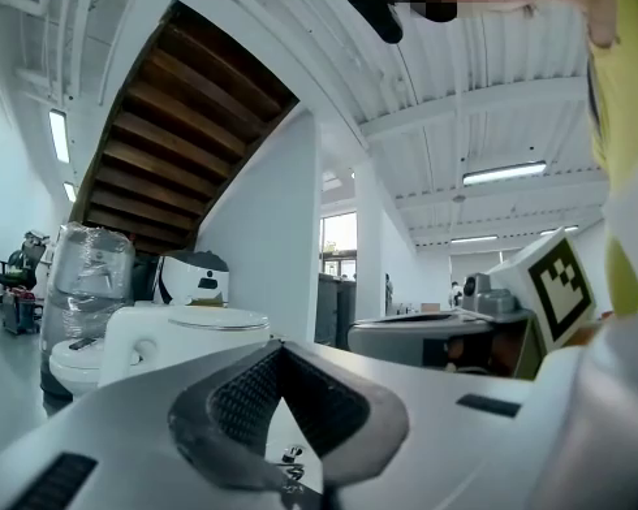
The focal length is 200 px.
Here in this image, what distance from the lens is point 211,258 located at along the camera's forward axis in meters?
1.424

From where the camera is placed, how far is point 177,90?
0.977 m

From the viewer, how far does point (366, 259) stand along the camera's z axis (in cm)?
207.0

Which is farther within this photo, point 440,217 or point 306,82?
point 440,217

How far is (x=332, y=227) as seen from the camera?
400.8 centimetres

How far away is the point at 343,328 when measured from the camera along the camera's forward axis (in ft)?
6.553

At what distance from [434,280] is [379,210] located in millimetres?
2816

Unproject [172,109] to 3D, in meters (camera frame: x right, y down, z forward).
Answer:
(-1.109, -1.159, 1.040)

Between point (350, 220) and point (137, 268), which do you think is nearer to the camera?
point (137, 268)

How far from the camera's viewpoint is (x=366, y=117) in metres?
1.860

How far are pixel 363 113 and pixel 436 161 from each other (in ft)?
4.550

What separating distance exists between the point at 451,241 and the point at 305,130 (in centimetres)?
395.4

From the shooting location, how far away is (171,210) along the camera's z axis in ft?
5.997

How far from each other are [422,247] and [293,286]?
150.13 inches

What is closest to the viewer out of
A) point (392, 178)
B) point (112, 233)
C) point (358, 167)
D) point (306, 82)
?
point (112, 233)

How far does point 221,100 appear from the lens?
1200mm

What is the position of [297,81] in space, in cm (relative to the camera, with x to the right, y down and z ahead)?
(-10.9, -133.7, 119.5)
